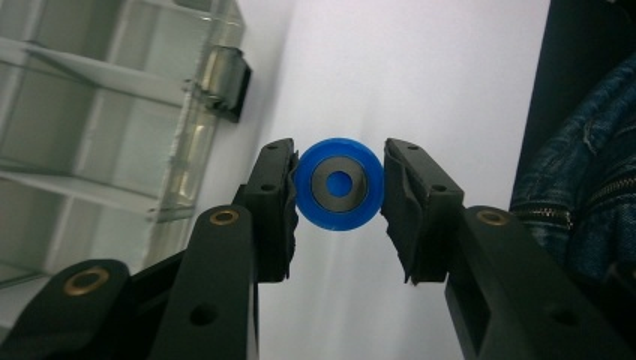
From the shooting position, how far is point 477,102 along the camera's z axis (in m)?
0.159

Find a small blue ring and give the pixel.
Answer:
(338,185)

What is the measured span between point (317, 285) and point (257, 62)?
11.3 cm

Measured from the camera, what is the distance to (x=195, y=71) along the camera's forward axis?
0.119m

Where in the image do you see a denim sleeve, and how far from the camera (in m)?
[576,180], 0.208 m

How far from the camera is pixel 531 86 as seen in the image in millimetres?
160

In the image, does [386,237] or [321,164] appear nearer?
[321,164]

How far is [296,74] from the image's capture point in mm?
161

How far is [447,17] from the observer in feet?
0.531

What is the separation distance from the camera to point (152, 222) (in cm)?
11.5

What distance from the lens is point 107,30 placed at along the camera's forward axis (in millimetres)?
157

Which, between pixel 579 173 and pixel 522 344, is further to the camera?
pixel 579 173

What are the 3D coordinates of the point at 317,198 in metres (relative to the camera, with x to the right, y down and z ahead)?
(0.000, 0.005, 0.096)

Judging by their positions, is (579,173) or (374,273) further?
(579,173)

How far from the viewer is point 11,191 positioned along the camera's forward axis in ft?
0.421

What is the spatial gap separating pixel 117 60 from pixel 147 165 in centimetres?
5.6

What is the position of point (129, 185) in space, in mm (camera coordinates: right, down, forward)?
(-92, 2, 158)

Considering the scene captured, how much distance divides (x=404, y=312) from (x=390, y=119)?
9.3cm

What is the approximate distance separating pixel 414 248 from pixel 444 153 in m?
0.093
